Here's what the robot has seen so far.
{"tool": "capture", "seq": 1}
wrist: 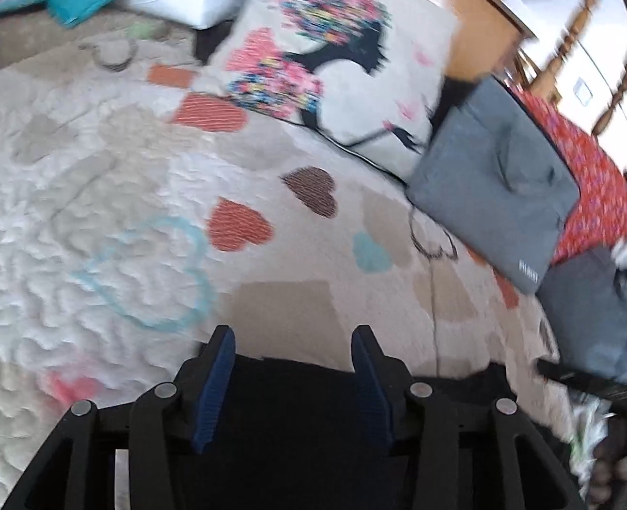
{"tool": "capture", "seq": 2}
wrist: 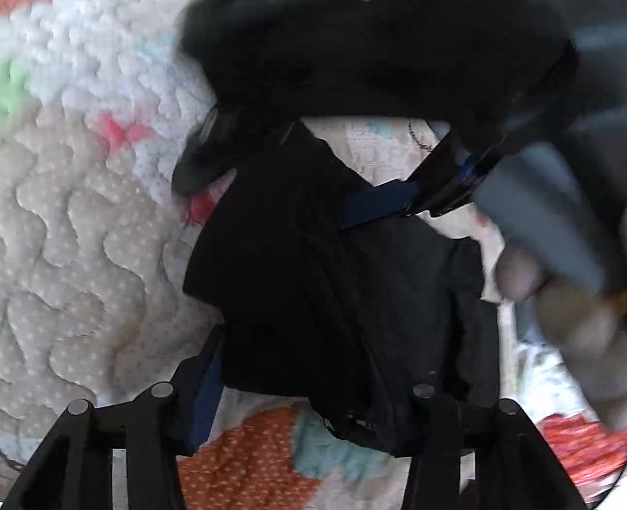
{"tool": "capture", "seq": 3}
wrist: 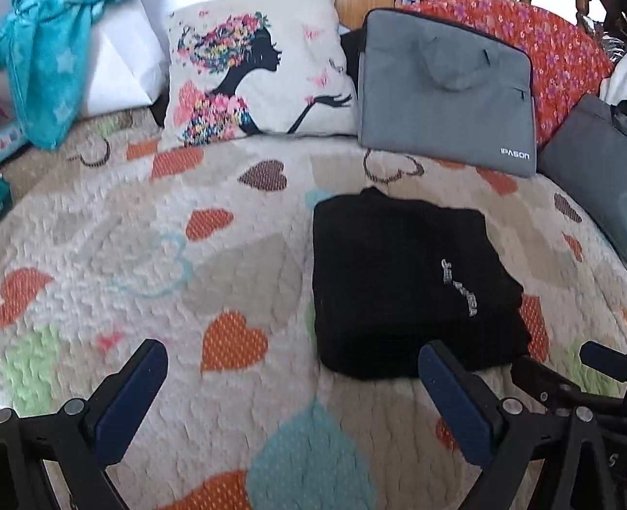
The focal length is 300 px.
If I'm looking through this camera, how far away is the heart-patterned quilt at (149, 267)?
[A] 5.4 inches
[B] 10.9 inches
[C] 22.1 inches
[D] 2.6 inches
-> [B] 10.9 inches
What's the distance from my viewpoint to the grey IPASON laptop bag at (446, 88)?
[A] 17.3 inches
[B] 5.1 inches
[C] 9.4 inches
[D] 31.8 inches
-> [A] 17.3 inches
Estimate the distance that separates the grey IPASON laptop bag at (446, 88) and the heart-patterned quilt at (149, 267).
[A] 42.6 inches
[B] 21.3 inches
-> [B] 21.3 inches
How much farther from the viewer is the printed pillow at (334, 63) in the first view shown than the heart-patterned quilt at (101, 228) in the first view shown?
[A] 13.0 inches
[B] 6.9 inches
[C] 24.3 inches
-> [B] 6.9 inches
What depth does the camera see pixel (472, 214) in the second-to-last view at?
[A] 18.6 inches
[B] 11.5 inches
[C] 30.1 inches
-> [A] 18.6 inches
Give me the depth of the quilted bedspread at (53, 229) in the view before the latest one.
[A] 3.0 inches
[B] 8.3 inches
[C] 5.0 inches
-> [A] 3.0 inches
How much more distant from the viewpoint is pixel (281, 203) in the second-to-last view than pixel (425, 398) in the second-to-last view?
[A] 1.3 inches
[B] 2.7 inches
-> [B] 2.7 inches
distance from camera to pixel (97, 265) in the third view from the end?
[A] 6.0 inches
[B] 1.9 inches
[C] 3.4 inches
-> [A] 6.0 inches
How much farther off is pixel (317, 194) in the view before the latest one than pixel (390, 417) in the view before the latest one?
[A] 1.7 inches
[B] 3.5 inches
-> [B] 3.5 inches
